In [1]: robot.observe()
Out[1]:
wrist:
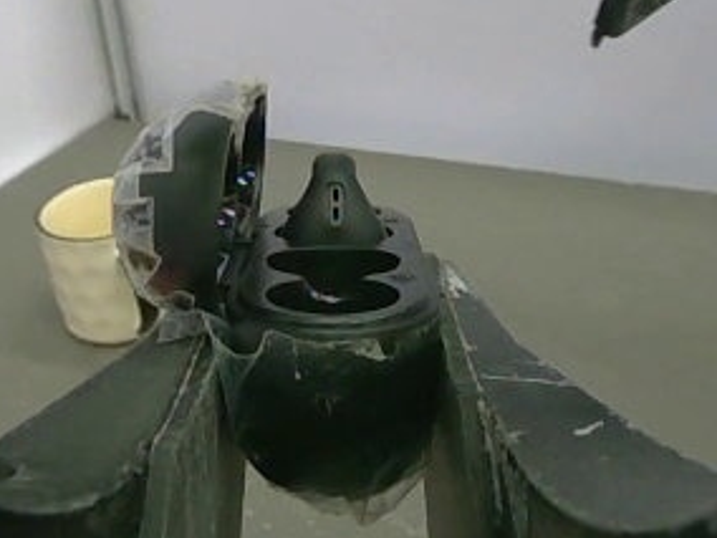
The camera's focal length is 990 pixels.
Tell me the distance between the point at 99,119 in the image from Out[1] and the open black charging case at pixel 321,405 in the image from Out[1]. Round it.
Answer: ~39 in
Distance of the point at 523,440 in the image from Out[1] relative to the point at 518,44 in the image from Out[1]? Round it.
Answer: ~32 in
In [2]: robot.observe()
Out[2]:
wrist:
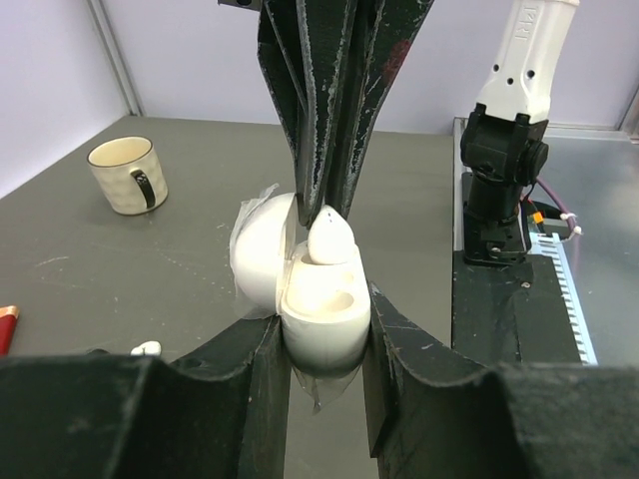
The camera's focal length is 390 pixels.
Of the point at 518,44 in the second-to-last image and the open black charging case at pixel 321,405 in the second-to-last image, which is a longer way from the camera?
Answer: the point at 518,44 in the second-to-last image
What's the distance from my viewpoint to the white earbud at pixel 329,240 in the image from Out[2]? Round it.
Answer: ~5 in
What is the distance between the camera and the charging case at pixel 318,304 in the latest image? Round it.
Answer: ~4 in
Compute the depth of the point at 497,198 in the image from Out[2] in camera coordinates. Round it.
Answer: ~19 in
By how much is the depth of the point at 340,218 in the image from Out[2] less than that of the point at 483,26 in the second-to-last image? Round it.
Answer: 29 in
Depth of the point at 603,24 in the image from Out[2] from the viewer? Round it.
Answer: ~24 in
